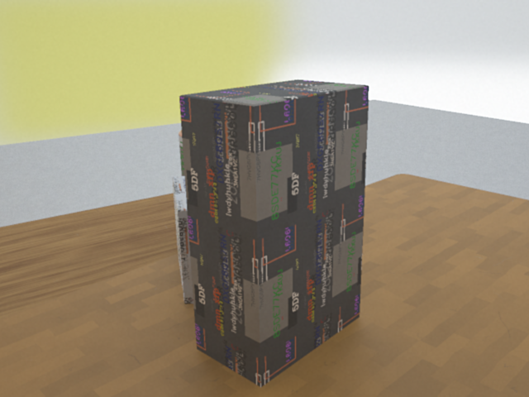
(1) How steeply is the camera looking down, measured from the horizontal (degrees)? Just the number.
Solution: 19
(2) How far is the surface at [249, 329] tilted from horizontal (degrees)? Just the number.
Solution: 90
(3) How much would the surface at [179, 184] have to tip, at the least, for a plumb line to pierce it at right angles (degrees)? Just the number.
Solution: 0
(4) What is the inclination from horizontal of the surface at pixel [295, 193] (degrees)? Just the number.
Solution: 90
